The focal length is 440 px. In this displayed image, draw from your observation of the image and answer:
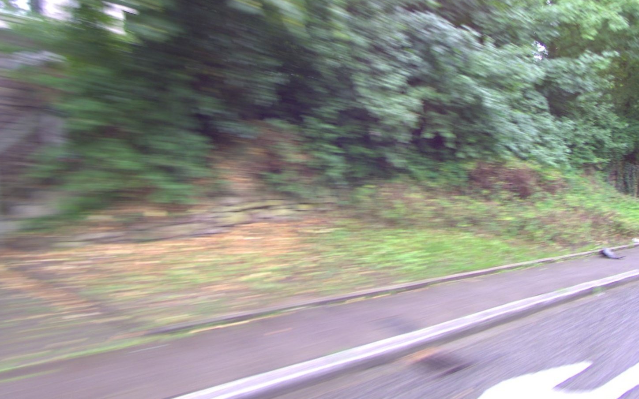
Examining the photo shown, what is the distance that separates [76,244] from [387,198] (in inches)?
207

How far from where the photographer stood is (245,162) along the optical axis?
7.50 metres

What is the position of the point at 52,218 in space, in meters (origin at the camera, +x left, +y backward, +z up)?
(3.95, -6.59, -0.27)

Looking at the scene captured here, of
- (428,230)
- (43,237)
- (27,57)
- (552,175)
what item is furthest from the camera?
(552,175)

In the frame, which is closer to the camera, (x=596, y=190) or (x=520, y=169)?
(x=520, y=169)

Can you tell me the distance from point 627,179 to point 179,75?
62.6 ft

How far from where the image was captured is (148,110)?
6.14 m

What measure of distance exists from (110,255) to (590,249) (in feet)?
29.0

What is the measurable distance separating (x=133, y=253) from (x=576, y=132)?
510 inches

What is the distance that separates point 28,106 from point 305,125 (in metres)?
4.71

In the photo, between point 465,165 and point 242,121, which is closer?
point 242,121

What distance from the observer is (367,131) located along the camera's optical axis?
8.37m

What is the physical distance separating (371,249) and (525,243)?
3.59m

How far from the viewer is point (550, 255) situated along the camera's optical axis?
8.09 m

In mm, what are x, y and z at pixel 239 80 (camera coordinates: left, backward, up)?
(1167, -6427, 1691)

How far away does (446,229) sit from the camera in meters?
8.67

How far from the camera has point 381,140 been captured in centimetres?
926

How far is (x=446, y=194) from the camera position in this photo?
30.8 ft

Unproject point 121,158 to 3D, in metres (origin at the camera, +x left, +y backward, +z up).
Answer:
(2.72, -6.06, 0.55)

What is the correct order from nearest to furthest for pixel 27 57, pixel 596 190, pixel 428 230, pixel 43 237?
pixel 43 237
pixel 27 57
pixel 428 230
pixel 596 190

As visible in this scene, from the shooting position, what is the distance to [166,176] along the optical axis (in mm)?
6413

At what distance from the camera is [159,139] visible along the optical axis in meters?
6.26

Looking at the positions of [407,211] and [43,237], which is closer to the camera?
[43,237]
